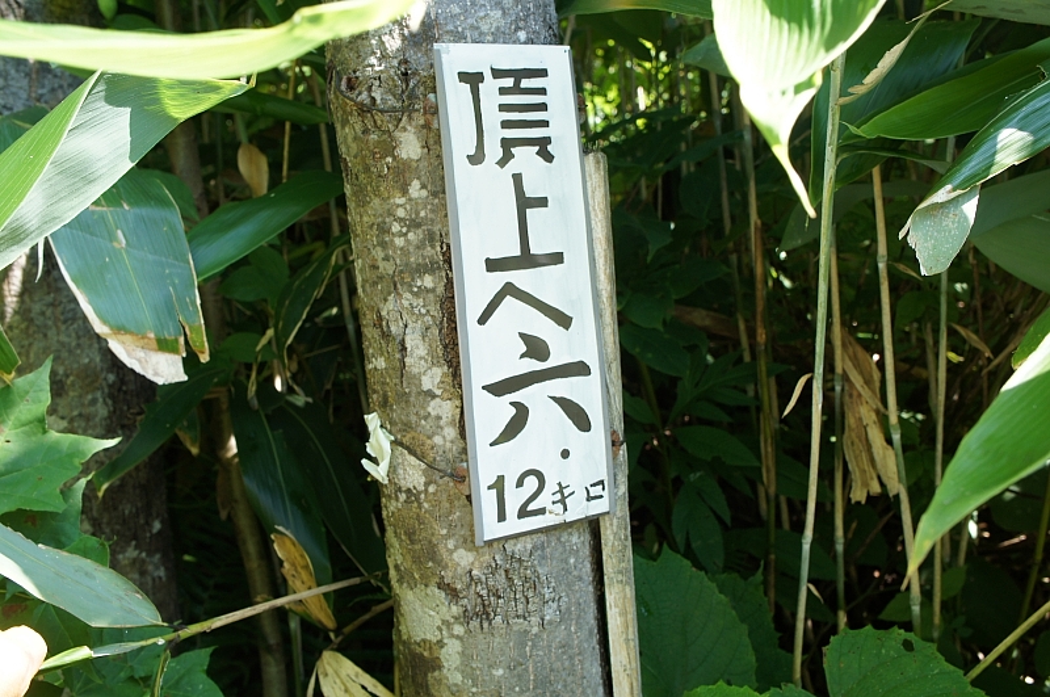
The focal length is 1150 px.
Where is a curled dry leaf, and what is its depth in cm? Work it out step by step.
Location: (865, 427)
Edge pixels: (851, 336), (873, 494)
Apparent size = √((873 − 851)² + (494 − 336)²) = 160 px
Real size ≈ 14.5 cm
Depth = focal length × real size ÷ apparent size = 1150 × 14.5 ÷ 160 = 104.2 cm
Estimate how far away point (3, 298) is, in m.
1.041
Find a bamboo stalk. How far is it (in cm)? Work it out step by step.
Location: (818, 357)
Edge pixels: (797, 683), (844, 53)
Apparent size = √((844 − 797)² + (683 − 53)²) = 632 px
Real size ≈ 48.0 cm
Depth = focal length × real size ÷ apparent size = 1150 × 48.0 ÷ 632 = 87.3 cm
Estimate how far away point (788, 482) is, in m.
1.258
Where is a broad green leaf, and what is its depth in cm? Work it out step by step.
Location: (134, 277)
Edge pixels: (108, 190), (168, 382)
Apparent size = √((168 − 108)² + (382 − 190)²) = 201 px
Real size ≈ 15.5 cm
Depth = focal length × real size ÷ apparent size = 1150 × 15.5 ÷ 201 = 88.7 cm
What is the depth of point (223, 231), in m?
0.988
